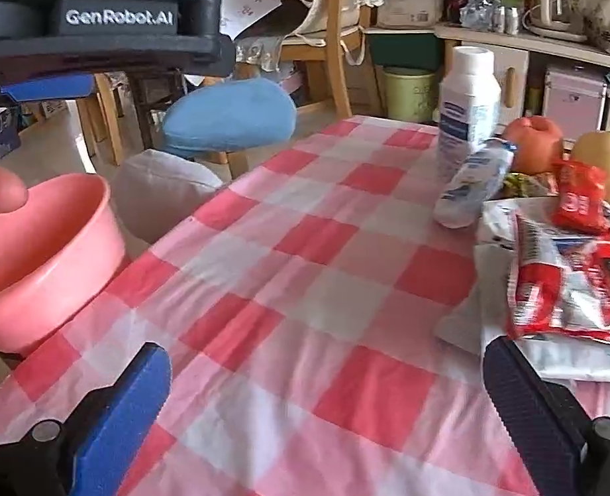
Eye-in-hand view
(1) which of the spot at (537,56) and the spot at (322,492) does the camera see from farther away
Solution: The spot at (537,56).
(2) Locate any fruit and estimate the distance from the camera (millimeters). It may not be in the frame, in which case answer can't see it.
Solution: (607,160), 290 mm
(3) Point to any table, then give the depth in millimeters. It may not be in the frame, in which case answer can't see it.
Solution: (306,330), 265 mm
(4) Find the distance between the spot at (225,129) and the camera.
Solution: 726 mm.
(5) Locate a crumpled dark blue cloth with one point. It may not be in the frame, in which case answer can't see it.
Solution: can't see it
